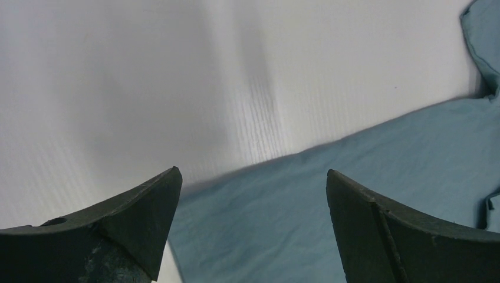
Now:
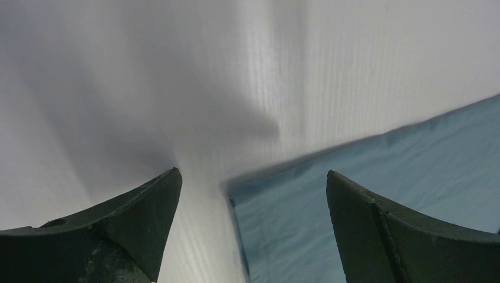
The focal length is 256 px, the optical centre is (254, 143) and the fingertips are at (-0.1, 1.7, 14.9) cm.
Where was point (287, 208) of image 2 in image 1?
[218, 223]
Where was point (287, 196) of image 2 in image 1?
[215, 212]
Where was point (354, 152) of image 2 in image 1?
[269, 170]
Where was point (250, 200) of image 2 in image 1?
[178, 215]
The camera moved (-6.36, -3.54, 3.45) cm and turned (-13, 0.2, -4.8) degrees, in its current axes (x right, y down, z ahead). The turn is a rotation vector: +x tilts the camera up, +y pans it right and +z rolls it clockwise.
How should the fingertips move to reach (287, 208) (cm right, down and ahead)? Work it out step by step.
In image 1: (218, 223)
Lens distortion: small
Without the rotation = (218, 223) rotated by (13, -0.2, 4.8) degrees = (215, 159)
Shift in x = 215 - 287 = -72 px
Pixels from centre = 215 - 254 = -39 px
Depth = (focal length * move right - pixels from centre * move ahead) / shift = (256 * (-6.36) - (-39) * 3.45) / (-72) = (-1628.16 - (-134.55)) / (-72) = -1493.61 / (-72) = 20.7 cm
Right of the camera = (x - centre x) * depth / focal length = (287 - 254) * 20.7 / 256 = 2.7 cm
Down from the camera = (y - centre y) * depth / focal length = (208 - 143) * 20.7 / 256 = 5.3 cm
From the fingertips = (right, down, depth) - fingertips = (2.7, 5.3, 20.7) - (-0.1, 1.7, 14.9) = (2.8, 3.6, 5.8) cm
Would closing now pinch that exact spot? no
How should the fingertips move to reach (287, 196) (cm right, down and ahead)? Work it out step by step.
In image 1: (215, 212)
Lens distortion: small
Without the rotation = (215, 212) rotated by (13, -0.2, 4.8) degrees = (212, 149)
Shift in x = 212 - 287 = -75 px
Pixels from centre = 212 - 254 = -42 px
Depth = (focal length * move right - pixels from centre * move ahead) / shift = (256 * (-6.36) - (-42) * 3.45) / (-75) = (-1628.16 - (-144.9)) / (-75) = -1483.26 / (-75) = 19.8 cm
Right of the camera = (x - centre x) * depth / focal length = (287 - 254) * 19.8 / 256 = 2.6 cm
Down from the camera = (y - centre y) * depth / focal length = (196 - 143) * 19.8 / 256 = 4.1 cm
From the fingertips = (right, down, depth) - fingertips = (2.6, 4.1, 19.8) - (-0.1, 1.7, 14.9) = (2.7, 2.4, 4.9) cm
Would closing now pinch that exact spot? no
